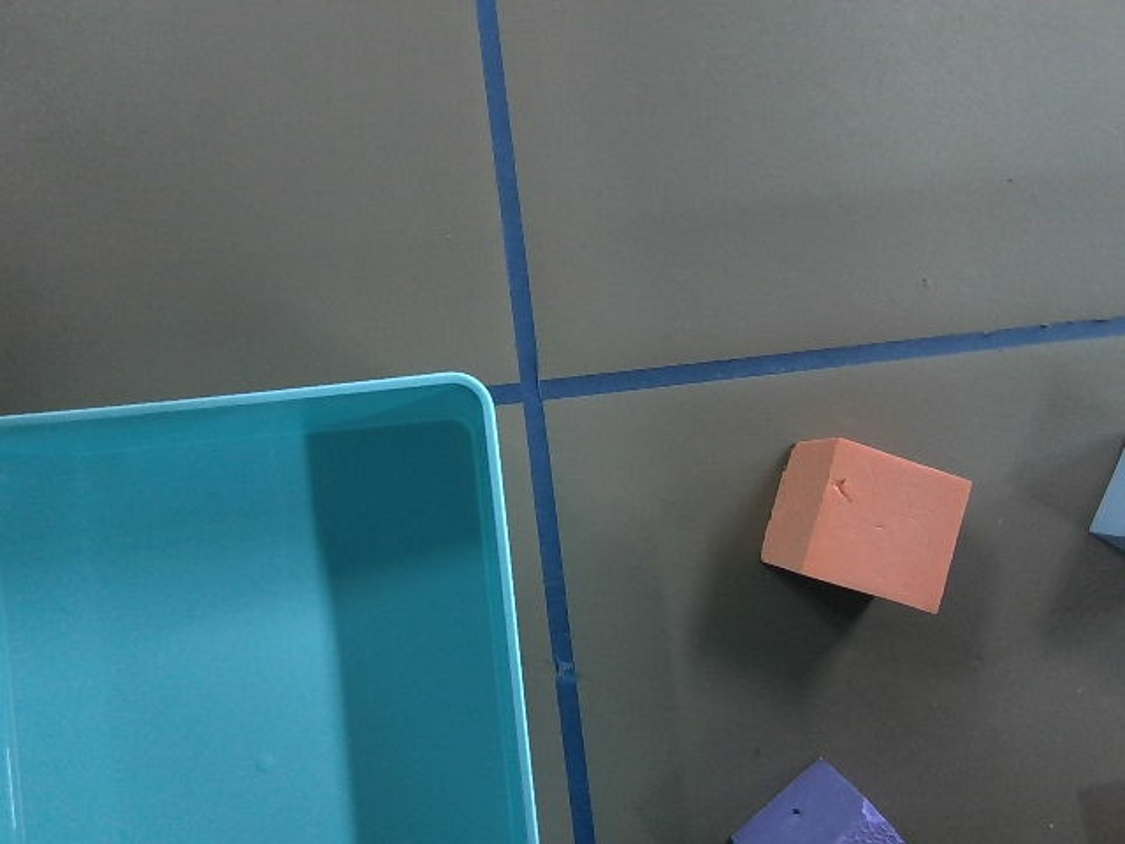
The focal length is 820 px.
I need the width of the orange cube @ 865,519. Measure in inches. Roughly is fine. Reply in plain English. The orange cube @ 865,519 has a width of 3 inches.
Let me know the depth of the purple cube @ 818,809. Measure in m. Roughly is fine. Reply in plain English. The z-distance from the camera to the purple cube @ 818,809 is 0.37 meters.
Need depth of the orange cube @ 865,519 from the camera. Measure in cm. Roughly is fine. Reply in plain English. The distance between the lens and the orange cube @ 865,519 is 35 centimeters.
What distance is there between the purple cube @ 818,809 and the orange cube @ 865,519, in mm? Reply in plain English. The 3D distance between the purple cube @ 818,809 and the orange cube @ 865,519 comes to 137 millimeters.
